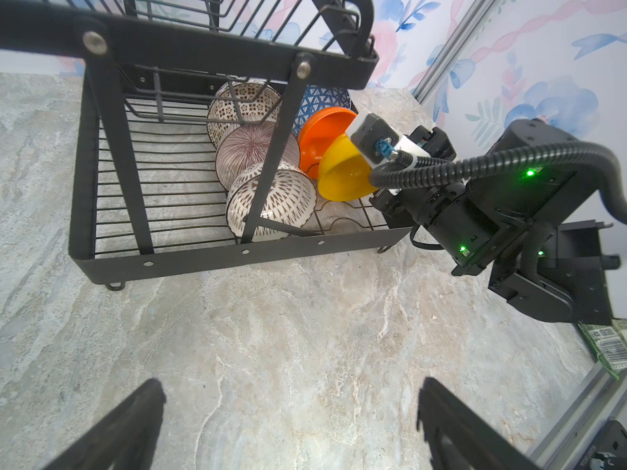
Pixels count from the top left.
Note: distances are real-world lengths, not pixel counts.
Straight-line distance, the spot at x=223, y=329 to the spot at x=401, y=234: 26.6 centimeters.
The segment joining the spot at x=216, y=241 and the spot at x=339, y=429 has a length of 25.2 centimeters.
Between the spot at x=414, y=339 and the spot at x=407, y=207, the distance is 18.3 centimeters.
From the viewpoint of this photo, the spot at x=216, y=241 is 33.5 centimeters away.
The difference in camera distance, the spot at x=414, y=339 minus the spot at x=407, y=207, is 6.3 centimeters.
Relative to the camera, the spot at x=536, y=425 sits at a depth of 39.0 centimeters.
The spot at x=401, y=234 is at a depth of 38.7 centimeters.
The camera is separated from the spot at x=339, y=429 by 28.8 centimeters.
